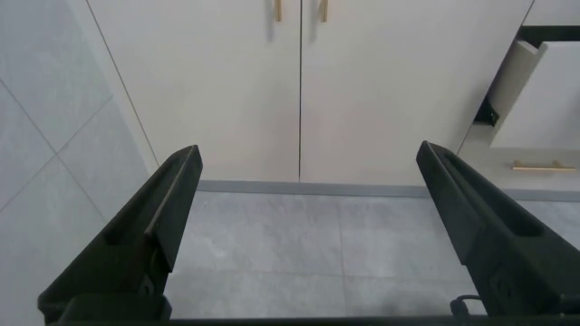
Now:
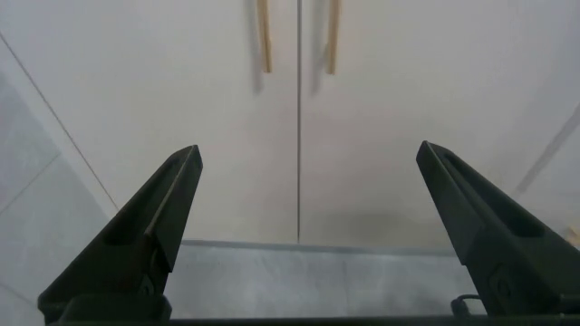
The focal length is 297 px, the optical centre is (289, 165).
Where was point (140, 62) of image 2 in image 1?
[189, 14]
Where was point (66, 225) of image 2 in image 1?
[118, 150]
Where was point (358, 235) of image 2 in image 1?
[347, 172]
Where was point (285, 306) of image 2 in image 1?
[287, 234]
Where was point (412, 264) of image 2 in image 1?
[394, 205]
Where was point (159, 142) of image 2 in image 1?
[195, 82]
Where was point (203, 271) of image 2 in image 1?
[219, 209]
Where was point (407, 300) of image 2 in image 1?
[388, 230]
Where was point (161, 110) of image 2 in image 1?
[200, 54]
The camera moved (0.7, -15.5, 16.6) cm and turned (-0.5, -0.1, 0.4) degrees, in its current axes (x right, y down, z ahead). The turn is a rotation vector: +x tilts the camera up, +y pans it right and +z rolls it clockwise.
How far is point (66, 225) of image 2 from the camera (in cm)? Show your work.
Match in image 1: (118, 150)
Lens distortion: small
Without the rotation = (118, 150) rotated by (0.5, 0.1, -0.4) degrees = (119, 149)
Parallax in y = 149 - 225 = -76 px
Pixels from centre = 149 - 165 = -16 px
Depth = (focal length * move down - pixels from centre * move ahead) / parallax = (297 * (-15.5) - (-16) * 16.6) / (-76) = (-4603.5 - (-265.6)) / (-76) = -4337.9 / (-76) = 57.1 cm
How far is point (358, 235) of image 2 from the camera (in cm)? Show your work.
Match in image 1: (347, 172)
Lens distortion: small
Without the rotation = (347, 172) rotated by (0.5, 0.1, -0.4) degrees = (348, 169)
Parallax in y = 169 - 235 = -66 px
Pixels from centre = 169 - 165 = 4 px
Depth = (focal length * move down - pixels from centre * move ahead) / parallax = (297 * (-15.5) - 4 * 16.6) / (-66) = (-4603.5 - 66.4) / (-66) = -4669.9 / (-66) = 70.8 cm
